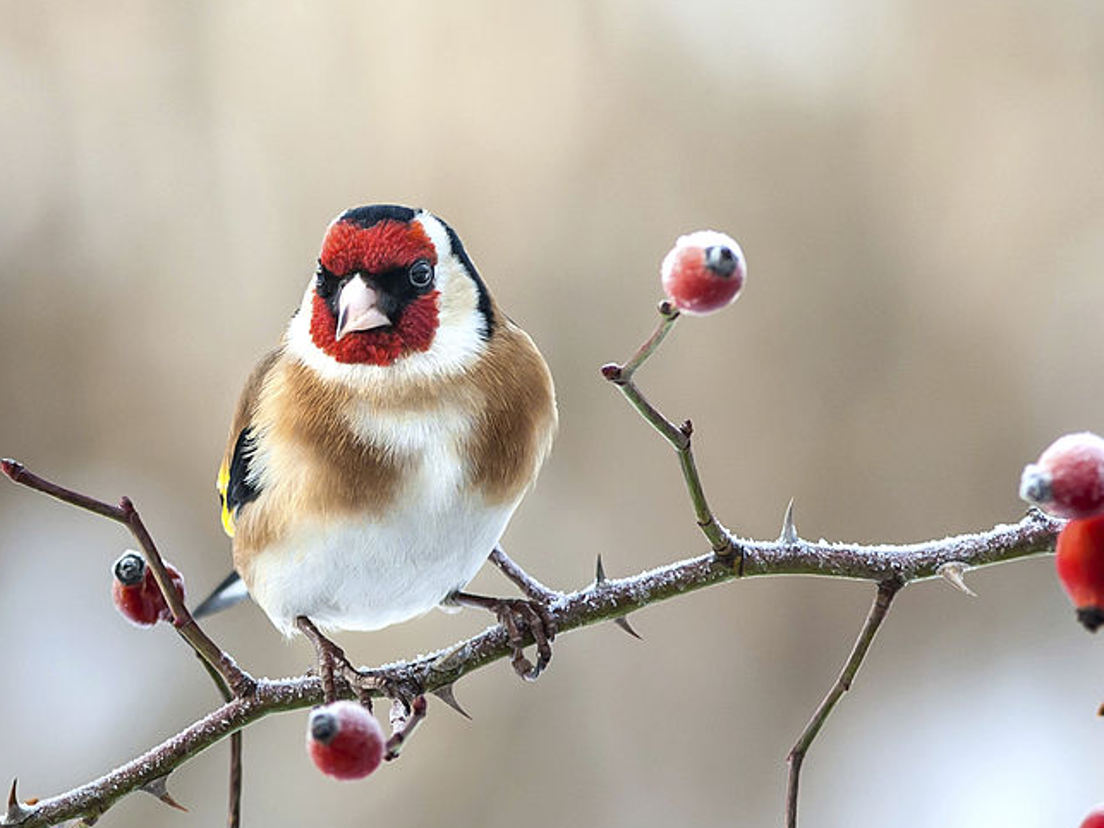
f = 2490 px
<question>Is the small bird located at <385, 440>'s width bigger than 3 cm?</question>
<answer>Yes.</answer>
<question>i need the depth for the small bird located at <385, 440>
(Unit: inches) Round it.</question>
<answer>About 18 in.</answer>
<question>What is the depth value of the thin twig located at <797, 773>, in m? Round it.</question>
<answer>About 0.36 m.</answer>
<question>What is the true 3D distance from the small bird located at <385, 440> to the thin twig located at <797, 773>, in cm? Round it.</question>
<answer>About 12 cm.</answer>
